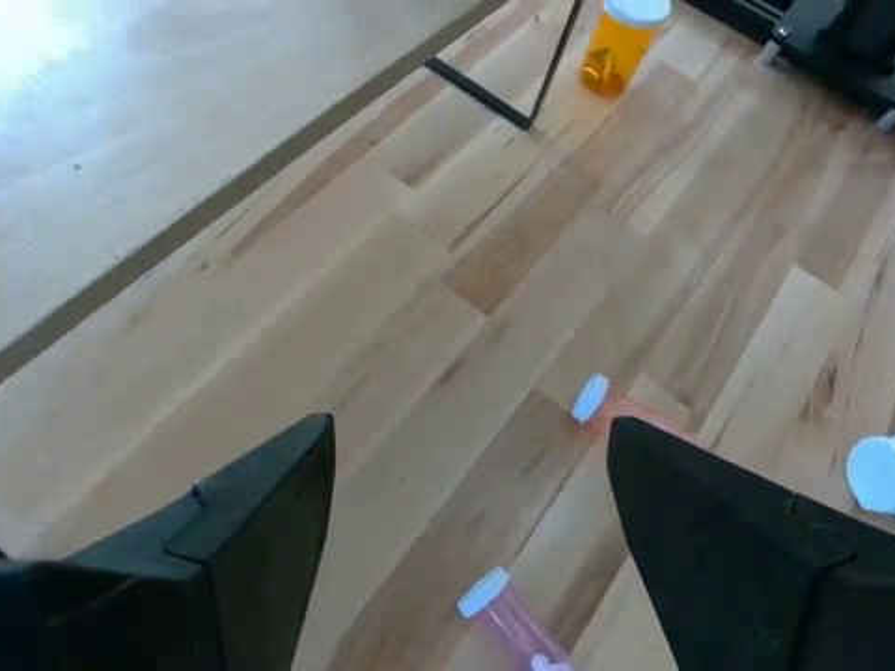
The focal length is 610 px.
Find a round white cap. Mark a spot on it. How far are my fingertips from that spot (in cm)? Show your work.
Where the fingertips would meet: at (485, 446), depth ≈ 11.0 cm
Round white cap: at (882, 478), depth ≈ 31.8 cm
Ahead = object depth − fingertip depth = 31.8 − 11.0 = 20.8 cm
Right of the fingertips ≈ 23.1 cm
Down from the fingertips ≈ 5.4 cm
Straight-line distance = √(ahead² + right² + down²) = √(20.8² + 23.1² + 5.4²) = 31.6 cm
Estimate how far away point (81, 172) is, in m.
0.19
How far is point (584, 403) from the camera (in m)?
0.33
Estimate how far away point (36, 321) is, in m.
0.17
